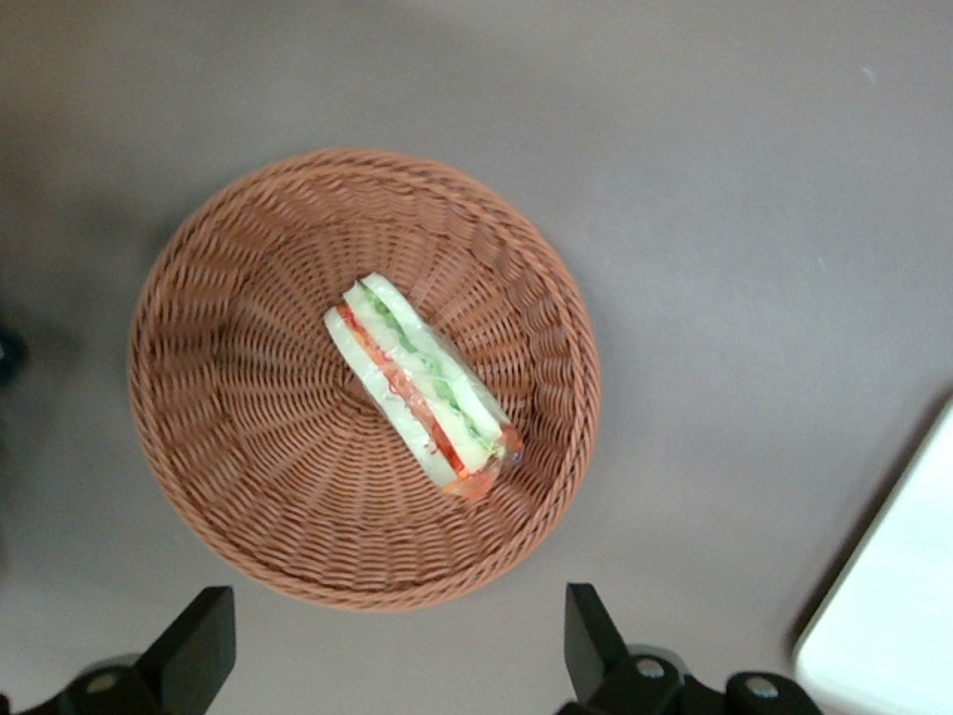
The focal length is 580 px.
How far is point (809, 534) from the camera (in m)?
0.429
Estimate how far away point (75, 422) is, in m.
0.419
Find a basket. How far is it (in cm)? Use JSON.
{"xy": [224, 447], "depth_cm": 39.9}
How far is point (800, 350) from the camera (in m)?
0.401
